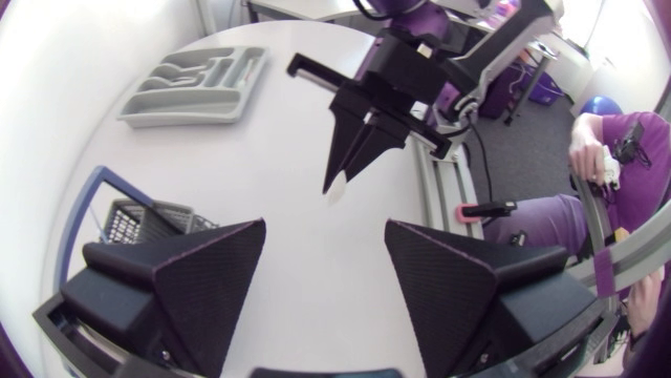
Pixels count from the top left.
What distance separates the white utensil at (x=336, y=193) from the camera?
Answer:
20.4 centimeters
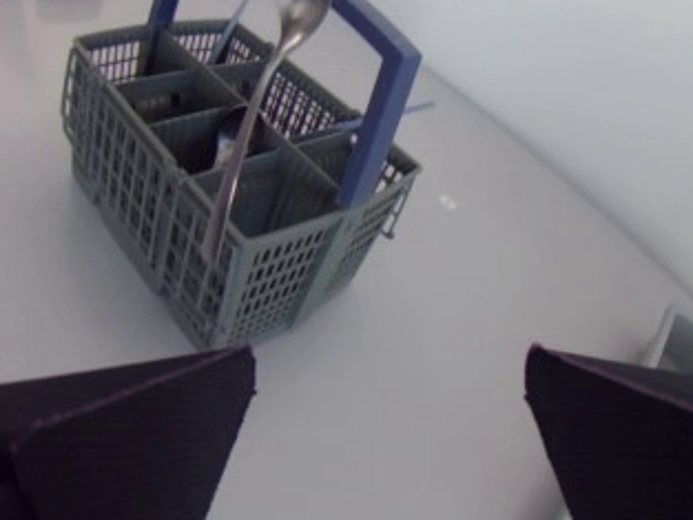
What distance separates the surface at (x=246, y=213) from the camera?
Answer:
29.6 centimeters
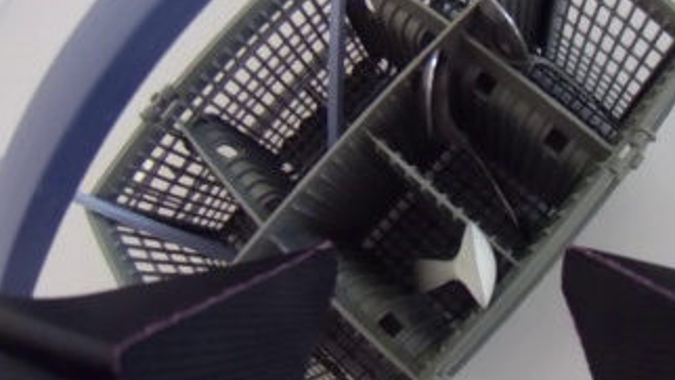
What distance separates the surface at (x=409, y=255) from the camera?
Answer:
25.7 centimeters
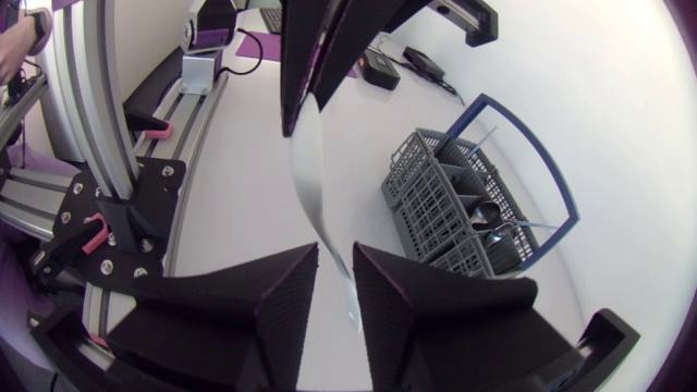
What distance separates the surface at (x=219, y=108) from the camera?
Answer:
39.2 centimeters
